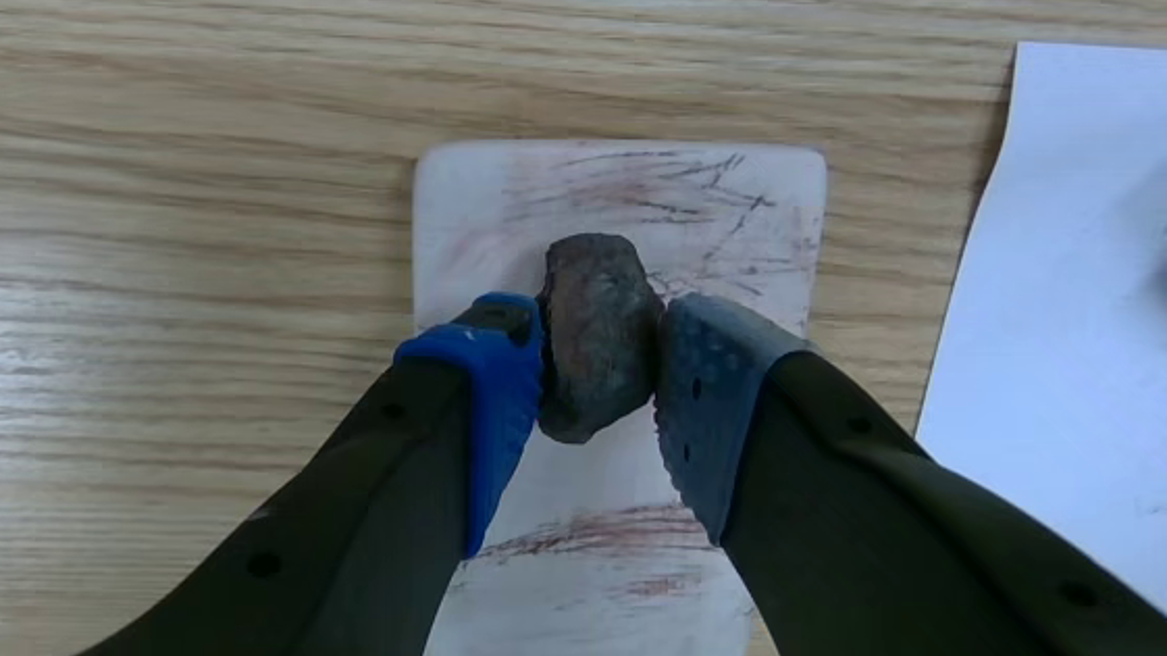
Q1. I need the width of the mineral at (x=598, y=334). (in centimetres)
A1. 1.8 centimetres

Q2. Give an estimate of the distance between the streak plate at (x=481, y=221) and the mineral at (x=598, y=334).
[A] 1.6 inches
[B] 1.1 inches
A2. [B] 1.1 inches

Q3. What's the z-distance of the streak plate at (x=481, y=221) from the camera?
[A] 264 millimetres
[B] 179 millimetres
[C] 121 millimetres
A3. [C] 121 millimetres

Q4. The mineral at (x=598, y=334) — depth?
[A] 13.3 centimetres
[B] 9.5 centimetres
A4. [A] 13.3 centimetres

